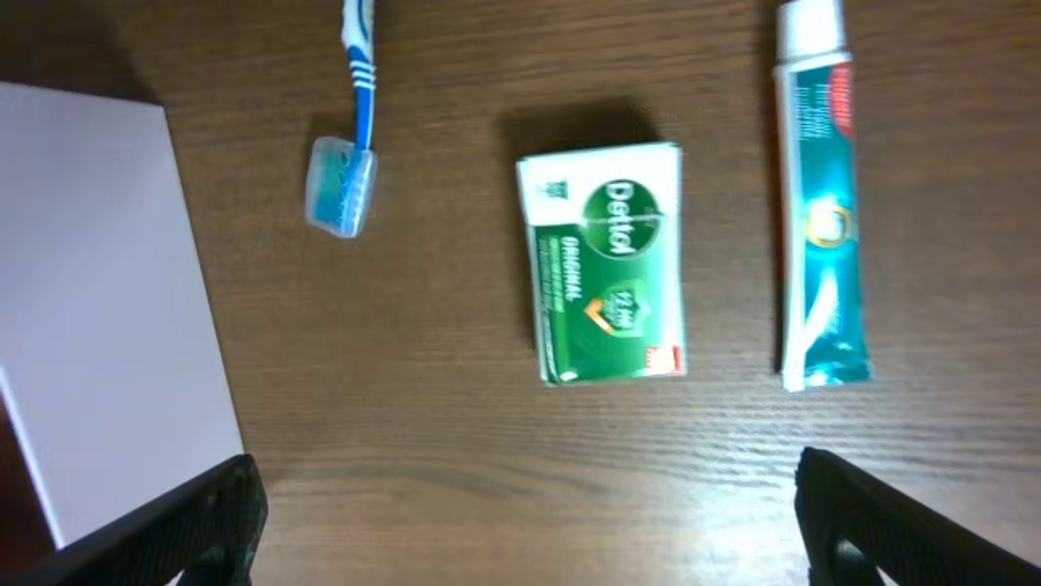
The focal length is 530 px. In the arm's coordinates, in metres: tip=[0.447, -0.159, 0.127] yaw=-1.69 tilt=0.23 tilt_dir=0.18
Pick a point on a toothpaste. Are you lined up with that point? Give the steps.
Toothpaste: pixel (825, 347)
Spot straight below the gripper: (537, 323)
Error right in the picture ~ 0.114 m
Error up in the picture ~ -0.011 m
Picture right, in the arm's axes = (cos(yaw), sin(yaw)) = (cos(-1.69), sin(-1.69)) = (-0.119, -0.993)
Picture up, in the arm's axes = (-sin(yaw), cos(yaw)) = (0.993, -0.119)
Move = error right * picture right + error up * picture up = 0.114 * (-0.119, -0.993) + (-0.011) * (0.993, -0.119) = (-0.024, -0.112) m
New position = tip + move = (0.447, -0.159) + (-0.024, -0.112) = (0.423, -0.271) m
Length of the move = sqrt((-0.024)**2 + (-0.112)**2) = 0.115 m
Lined up (within 0.02 m)? 0.115 >= 0.02, so no
